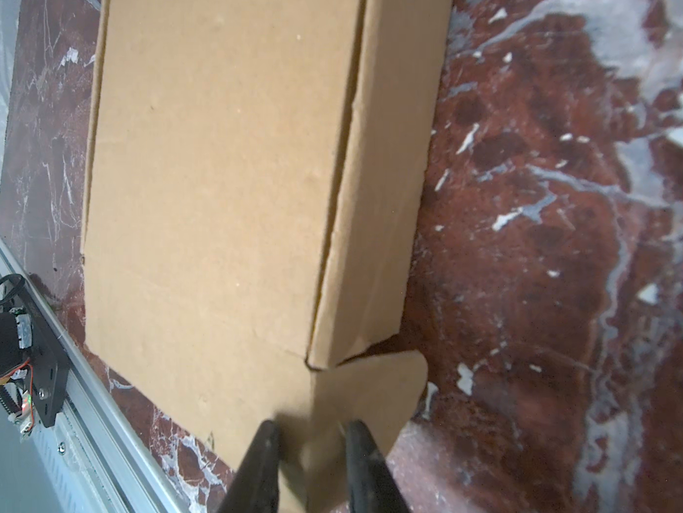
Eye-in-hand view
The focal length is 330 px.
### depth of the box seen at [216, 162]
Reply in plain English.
Around 10.4 cm.

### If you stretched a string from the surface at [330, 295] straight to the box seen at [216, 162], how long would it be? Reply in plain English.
About 5.7 cm.

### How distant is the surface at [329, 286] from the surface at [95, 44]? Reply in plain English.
It's about 33.8 cm.

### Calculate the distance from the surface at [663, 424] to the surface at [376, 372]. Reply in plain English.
It comes to 7.0 cm.

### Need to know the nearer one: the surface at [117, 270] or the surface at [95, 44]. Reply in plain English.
Should be the surface at [117, 270].

